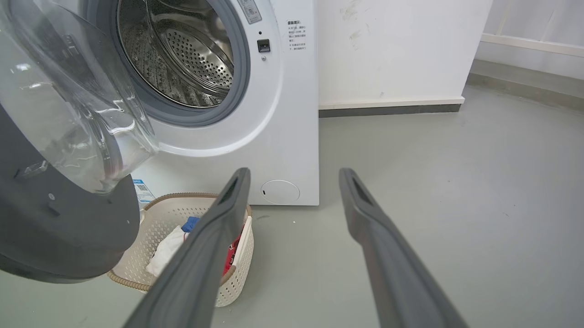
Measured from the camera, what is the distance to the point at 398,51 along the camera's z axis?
3.005 feet

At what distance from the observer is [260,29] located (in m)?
0.399

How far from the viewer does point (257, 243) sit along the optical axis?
2.096ft

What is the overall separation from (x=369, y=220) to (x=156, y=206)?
0.645 m

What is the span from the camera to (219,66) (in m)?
0.821

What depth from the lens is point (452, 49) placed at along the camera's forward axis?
0.894 meters

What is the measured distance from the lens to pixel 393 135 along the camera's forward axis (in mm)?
968

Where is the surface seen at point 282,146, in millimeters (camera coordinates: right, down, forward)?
(-19, -38, 543)

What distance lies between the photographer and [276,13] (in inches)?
14.41

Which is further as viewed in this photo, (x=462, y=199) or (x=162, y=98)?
(x=462, y=199)

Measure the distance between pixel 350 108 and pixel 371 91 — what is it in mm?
120

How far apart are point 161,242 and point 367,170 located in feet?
2.250

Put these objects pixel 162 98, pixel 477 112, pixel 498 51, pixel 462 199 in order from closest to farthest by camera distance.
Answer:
pixel 162 98
pixel 462 199
pixel 477 112
pixel 498 51

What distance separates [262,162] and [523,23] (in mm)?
1578

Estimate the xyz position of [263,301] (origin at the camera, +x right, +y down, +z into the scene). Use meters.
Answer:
(-0.061, 0.328, 0.522)

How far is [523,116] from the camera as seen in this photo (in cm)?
97.1

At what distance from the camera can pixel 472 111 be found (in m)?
1.046

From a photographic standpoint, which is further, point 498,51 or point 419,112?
point 498,51

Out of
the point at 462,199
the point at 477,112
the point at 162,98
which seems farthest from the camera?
the point at 477,112

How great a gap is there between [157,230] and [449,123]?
47.16 inches

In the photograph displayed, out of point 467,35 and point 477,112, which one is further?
point 477,112

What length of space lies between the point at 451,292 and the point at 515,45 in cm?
147.5

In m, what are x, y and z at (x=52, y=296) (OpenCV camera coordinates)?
(-0.639, 0.363, 0.565)
